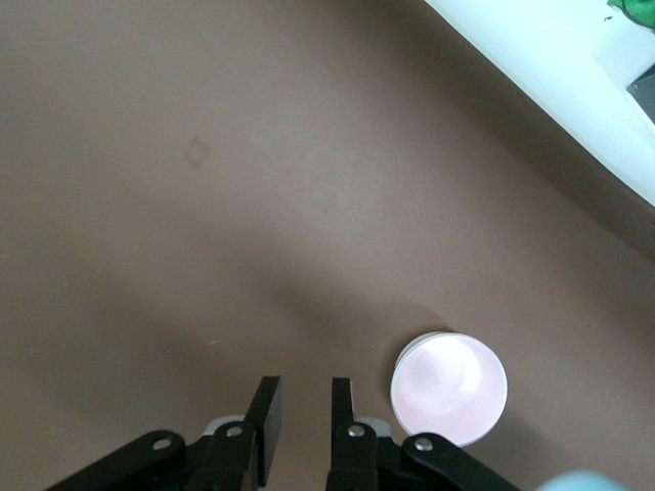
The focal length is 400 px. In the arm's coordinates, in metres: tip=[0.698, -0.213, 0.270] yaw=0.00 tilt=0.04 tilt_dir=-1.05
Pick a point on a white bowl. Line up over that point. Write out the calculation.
White bowl: at (448, 383)
Spot straight below the gripper: (316, 275)
Error right in the image: about 0.145 m
Error up in the image: about -0.124 m
Image right, in the arm's axes = (cos(yaw), sin(yaw)) = (cos(0.00), sin(0.00)) = (1.000, 0.000)
Image up, in the arm's axes = (-sin(yaw), cos(yaw)) = (0.000, 1.000)
Move = error right * image right + error up * image up = 0.145 * (1.000, 0.000) + (-0.124) * (0.000, 1.000) = (0.145, -0.124) m
Goal = tip + move = (0.698, -0.213) + (0.145, -0.124) = (0.843, -0.337) m
Length of the move = sqrt(0.145^2 + (-0.124)^2) = 0.191 m
Lined up before moving (within 0.02 m)? 0.191 >= 0.02, so no
